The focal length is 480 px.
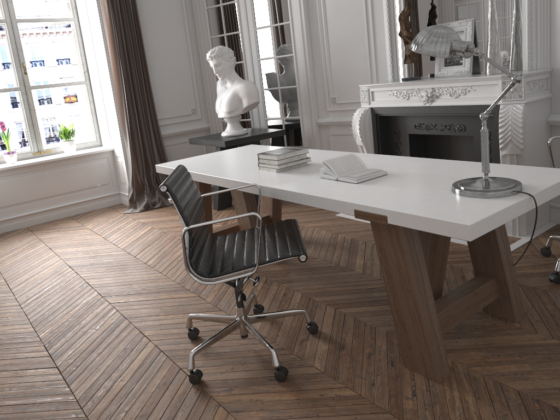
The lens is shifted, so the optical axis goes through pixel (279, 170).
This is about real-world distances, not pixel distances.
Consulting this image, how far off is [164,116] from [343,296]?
12.1 ft

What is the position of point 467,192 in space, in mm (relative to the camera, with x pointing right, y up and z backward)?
(753, -88, -1937)

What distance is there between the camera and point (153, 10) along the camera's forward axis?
5.59 m

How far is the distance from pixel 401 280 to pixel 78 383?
5.17 ft

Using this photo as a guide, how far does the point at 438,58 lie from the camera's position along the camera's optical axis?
13.2 feet

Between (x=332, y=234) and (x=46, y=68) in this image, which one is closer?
(x=332, y=234)

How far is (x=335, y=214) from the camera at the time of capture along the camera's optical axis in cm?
446

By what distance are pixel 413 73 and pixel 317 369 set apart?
9.71 feet

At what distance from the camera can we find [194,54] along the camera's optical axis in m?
5.95

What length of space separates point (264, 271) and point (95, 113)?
3.67 meters

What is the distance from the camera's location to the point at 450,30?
2.02 metres

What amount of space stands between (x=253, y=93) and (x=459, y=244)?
2441mm

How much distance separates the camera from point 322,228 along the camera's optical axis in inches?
162

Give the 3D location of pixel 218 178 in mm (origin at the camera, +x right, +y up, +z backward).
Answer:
(-374, -47, -2941)

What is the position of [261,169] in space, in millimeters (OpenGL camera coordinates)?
(-117, 6, -2996)

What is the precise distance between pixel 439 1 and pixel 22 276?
400cm

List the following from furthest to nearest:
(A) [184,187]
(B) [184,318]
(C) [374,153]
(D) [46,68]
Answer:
(D) [46,68] → (C) [374,153] → (B) [184,318] → (A) [184,187]

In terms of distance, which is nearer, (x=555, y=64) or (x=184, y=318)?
(x=184, y=318)

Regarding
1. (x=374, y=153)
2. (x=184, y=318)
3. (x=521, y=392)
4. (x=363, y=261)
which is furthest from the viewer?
(x=374, y=153)

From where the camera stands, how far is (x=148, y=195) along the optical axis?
18.1 feet

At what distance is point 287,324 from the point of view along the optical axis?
8.52ft

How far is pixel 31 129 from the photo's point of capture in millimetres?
5511

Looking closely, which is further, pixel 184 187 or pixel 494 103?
pixel 184 187
